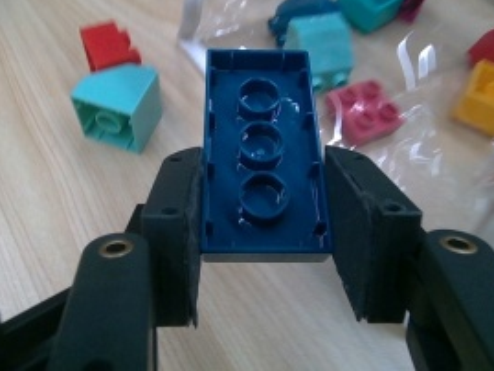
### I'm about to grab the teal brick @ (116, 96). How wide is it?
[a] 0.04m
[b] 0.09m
[a] 0.04m

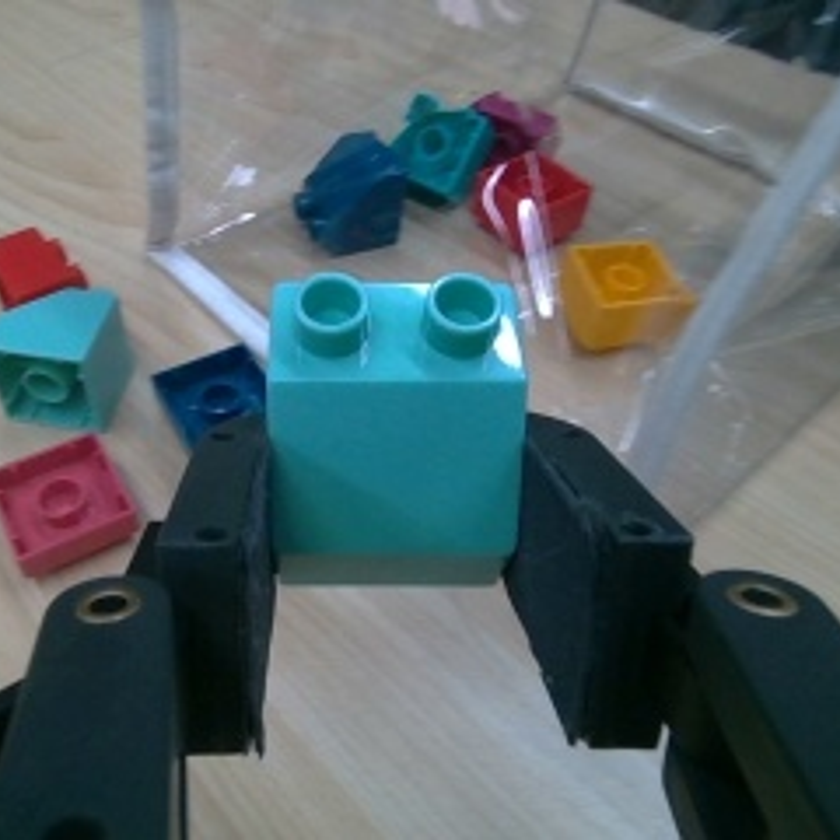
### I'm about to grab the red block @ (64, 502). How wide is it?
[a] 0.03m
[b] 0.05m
[a] 0.03m

